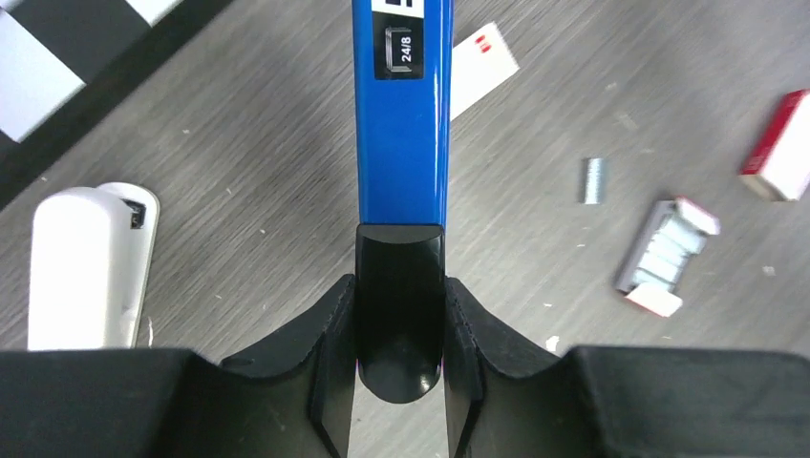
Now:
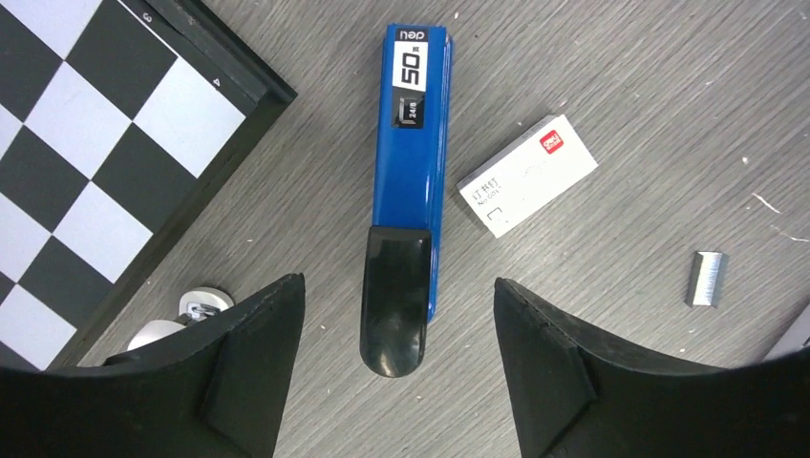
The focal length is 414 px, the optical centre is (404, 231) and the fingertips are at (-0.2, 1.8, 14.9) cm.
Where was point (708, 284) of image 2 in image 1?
[595, 185]
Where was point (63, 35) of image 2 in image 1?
out of view
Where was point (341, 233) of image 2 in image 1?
[289, 127]
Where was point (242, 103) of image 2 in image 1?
out of view
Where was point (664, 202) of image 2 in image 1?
[561, 115]
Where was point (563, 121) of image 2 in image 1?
[491, 29]
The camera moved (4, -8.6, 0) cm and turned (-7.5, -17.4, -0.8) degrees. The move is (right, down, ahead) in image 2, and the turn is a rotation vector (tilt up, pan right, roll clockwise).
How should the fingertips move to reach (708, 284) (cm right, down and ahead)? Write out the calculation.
In image 1: (595, 185)
Lens distortion: small
With the camera's turn undone = (595, 185) rotated by (7.5, 17.4, 0.8) degrees = (789, 116)
Shift in y = 116 - 284 = -168 px
Pixels from centre = 116 - 231 = -115 px
Depth = (focal length · move down - pixels from centre · move ahead) / shift = (414 · (-8.6) - (-115) · 0) / (-168) = (-3560.4 - 0) / (-168) = -3560.4 / (-168) = 21.2 cm
Right of the camera ≈ 15.8 cm
Down from the camera ≈ 2.7 cm
Offset = (right, down, depth) - fingertips = (15.8, 2.7, 21.2) - (-0.2, 1.8, 14.9) = (16.0, 0.9, 6.3) cm
If I closed now, would that point be between the fingertips? no
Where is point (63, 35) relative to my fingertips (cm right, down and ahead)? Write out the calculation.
In image 1: out of view, so can't triangulate
Depth by eye ≈ 16.6 cm
Right of the camera ≈ -13.9 cm
Down from the camera ≈ -8.0 cm
Offset = (right, down, depth) - fingertips = (-13.9, -8.0, 16.6) - (-0.2, 1.8, 14.9) = (-13.7, -9.8, 1.7) cm
If I closed now, would that point be between the fingertips? no
